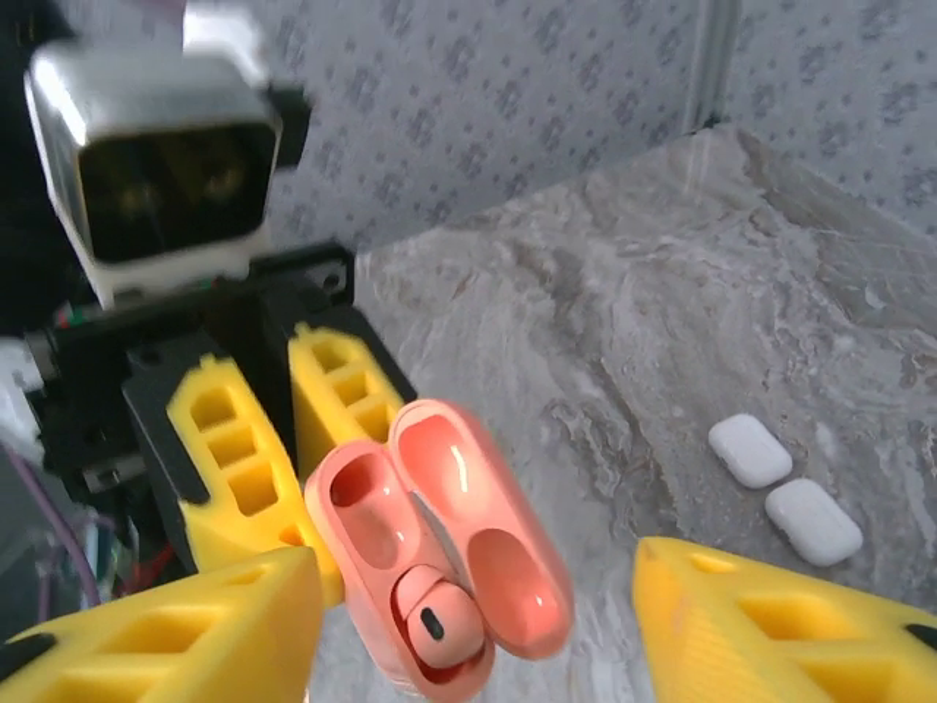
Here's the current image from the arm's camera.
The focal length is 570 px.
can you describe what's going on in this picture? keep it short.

a robot arm with yellow fingers is holding an open pink earbud case with one earbud in it, while another pair of yellow fingers shows at the bottom edge of the view. two small white rounded pieces lie on a grey marbled surface to the right. behind it all is a pale wall with a flowery pattern.

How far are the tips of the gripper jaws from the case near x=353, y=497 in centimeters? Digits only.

4.9

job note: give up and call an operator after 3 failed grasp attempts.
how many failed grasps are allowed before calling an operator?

3 failed attempts

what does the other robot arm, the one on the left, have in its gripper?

an open pink earbud case

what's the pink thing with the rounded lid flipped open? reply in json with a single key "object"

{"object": "earbud case"}

